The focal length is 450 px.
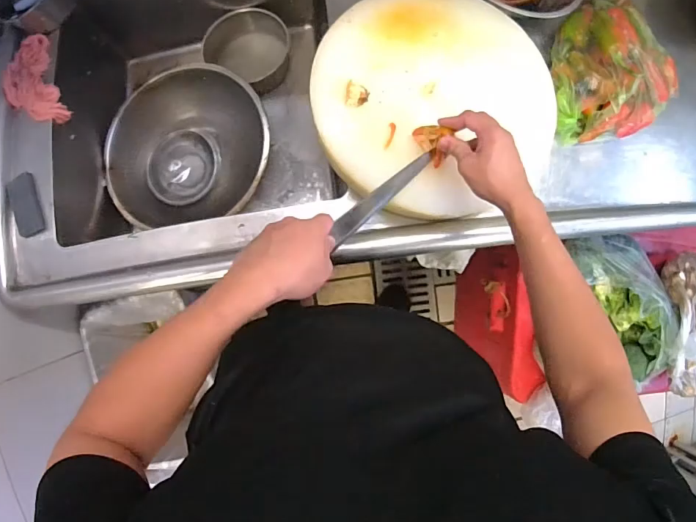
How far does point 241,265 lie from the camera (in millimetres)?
419

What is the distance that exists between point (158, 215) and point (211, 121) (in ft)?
0.809

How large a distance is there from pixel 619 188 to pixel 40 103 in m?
1.042

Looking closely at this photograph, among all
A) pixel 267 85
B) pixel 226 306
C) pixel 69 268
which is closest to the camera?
pixel 226 306

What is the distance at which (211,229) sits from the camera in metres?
0.677

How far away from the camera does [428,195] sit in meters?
0.623

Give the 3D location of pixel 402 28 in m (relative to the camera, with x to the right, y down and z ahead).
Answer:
(0.076, -0.347, 0.605)

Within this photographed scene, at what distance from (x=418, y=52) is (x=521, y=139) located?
0.198m

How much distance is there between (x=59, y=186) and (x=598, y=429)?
3.234 feet

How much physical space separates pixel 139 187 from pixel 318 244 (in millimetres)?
674

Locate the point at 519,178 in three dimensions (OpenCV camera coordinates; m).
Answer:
(0.199, -0.099, 0.499)

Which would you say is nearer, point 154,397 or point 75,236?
point 154,397

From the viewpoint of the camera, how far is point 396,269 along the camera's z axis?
1528 mm

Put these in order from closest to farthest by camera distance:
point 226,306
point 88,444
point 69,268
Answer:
point 88,444, point 226,306, point 69,268

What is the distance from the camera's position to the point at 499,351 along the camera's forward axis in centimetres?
102.3

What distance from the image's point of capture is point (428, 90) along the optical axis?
2.000 feet

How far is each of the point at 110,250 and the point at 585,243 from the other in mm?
911

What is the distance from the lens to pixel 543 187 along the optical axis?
68.5cm

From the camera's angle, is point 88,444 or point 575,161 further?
point 575,161

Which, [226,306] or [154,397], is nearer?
[154,397]

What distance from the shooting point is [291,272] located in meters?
0.418

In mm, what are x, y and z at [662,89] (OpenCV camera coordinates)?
(539, -316, 609)

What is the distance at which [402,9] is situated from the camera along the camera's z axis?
605 mm
